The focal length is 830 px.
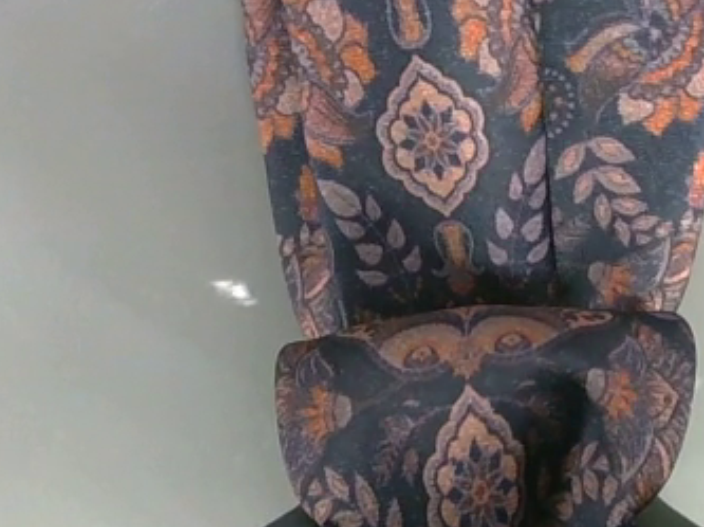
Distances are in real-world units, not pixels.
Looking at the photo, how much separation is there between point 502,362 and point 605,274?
2.8 centimetres

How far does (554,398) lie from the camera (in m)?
0.098

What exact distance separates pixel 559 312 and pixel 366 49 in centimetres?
4.3

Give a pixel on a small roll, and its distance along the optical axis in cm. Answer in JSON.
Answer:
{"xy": [480, 449], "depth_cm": 9.8}

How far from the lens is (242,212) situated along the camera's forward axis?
13.2 cm

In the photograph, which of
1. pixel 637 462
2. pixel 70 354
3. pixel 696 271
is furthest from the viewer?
pixel 70 354

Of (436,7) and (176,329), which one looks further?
(176,329)

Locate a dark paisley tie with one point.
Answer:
(480, 70)

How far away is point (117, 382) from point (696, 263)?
0.322 ft

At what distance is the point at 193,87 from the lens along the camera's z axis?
0.126 meters

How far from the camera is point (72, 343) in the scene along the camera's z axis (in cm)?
14.5

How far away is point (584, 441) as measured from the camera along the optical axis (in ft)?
0.322

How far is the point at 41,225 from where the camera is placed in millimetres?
137

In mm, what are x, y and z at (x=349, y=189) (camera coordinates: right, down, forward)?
(0, -10, 118)

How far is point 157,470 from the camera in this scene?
15.2cm

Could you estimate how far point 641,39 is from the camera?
11.0cm

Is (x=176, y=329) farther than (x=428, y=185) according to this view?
Yes

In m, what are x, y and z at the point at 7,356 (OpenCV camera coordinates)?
(-0.057, 0.016, 0.147)
